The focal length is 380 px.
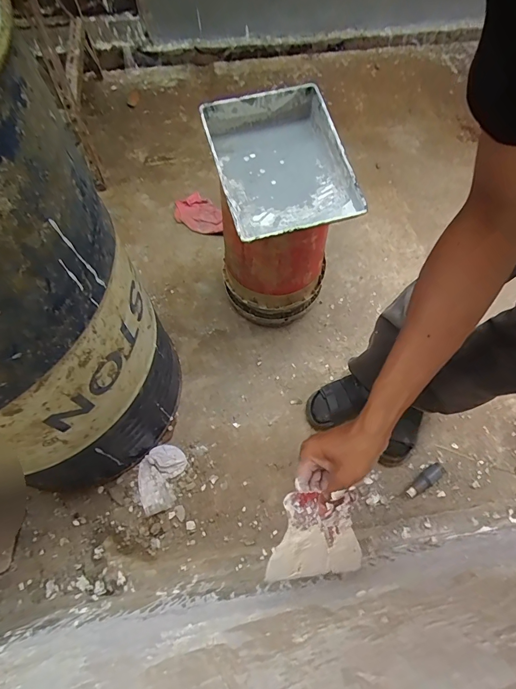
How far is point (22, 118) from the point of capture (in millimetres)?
366

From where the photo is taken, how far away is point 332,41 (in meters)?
2.109

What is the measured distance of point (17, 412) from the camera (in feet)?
1.747

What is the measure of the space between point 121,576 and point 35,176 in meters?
0.874

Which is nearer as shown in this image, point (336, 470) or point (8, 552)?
point (336, 470)

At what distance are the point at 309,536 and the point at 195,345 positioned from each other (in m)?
0.848

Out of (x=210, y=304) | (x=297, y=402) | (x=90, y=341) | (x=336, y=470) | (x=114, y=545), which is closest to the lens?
(x=336, y=470)

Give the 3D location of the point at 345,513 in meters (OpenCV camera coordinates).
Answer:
(0.107, 0.208, 0.462)

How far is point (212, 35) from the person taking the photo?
6.902 ft

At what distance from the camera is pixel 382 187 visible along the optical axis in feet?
5.225

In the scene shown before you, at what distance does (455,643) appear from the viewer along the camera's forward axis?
1.020 ft

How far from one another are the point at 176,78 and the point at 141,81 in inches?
7.18

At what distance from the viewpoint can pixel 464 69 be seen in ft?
6.369

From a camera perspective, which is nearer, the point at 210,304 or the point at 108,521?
the point at 108,521

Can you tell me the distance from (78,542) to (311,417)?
2.295ft

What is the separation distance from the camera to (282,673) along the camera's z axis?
0.310 meters

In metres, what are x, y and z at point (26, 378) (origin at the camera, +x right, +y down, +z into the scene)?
(-0.304, 0.045, 0.494)

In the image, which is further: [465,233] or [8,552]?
[8,552]

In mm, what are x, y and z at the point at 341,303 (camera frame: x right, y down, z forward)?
(288, -141, 1303)

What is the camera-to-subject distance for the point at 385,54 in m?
2.030

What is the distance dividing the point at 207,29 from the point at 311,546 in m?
2.606

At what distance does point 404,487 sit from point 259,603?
2.139 ft

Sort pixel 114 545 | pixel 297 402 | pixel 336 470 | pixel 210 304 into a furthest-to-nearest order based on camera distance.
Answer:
pixel 210 304 → pixel 297 402 → pixel 114 545 → pixel 336 470
